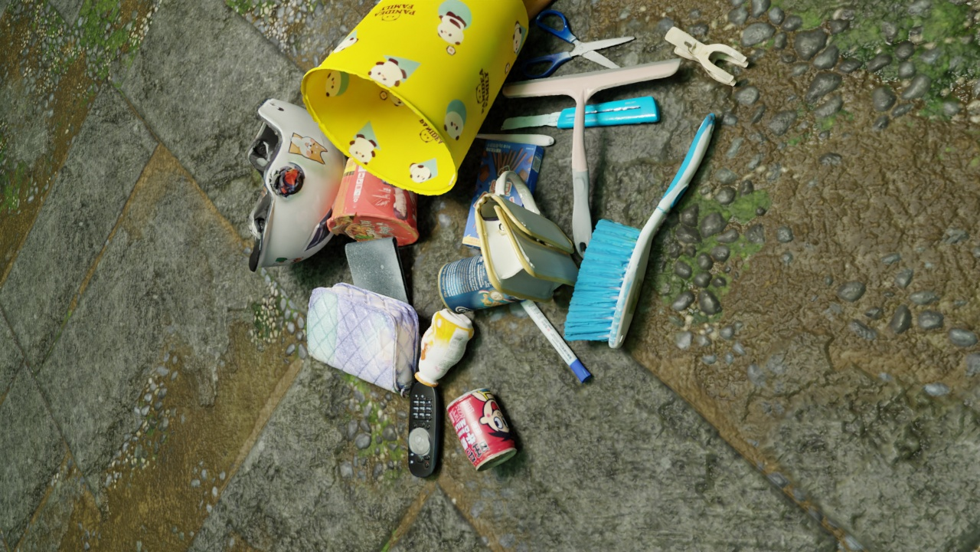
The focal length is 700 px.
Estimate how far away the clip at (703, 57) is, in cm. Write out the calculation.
Edge pixels: (665, 36), (735, 81)
True size across the line of sight ≈ 10.3 cm
Size in pixels = √((735 − 665)² + (81 − 36)²) = 83 px
Distance = focal length × true size / size in pixels = 700 × 10.3 / 83 = 86.9 cm
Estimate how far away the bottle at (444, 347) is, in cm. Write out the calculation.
Edge pixels: (462, 314), (426, 385)
True size across the line of sight ≈ 11.4 cm
Size in pixels = √((462 − 426)² + (385 − 314)²) = 80 px
Distance = focal length × true size / size in pixels = 700 × 11.4 / 80 = 99.8 cm
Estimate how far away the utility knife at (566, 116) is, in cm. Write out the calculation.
Edge pixels: (504, 120), (658, 110)
True size across the line of sight ≈ 21.1 cm
Size in pixels = √((658 − 504)² + (120 − 110)²) = 154 px
Distance = focal length × true size / size in pixels = 700 × 21.1 / 154 = 95.9 cm
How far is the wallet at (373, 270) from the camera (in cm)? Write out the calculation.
Edge pixels: (390, 237), (407, 303)
True size across the line of sight ≈ 10.5 cm
Size in pixels = √((407 − 390)² + (303 − 237)²) = 68 px
Distance = focal length × true size / size in pixels = 700 × 10.5 / 68 = 108.1 cm
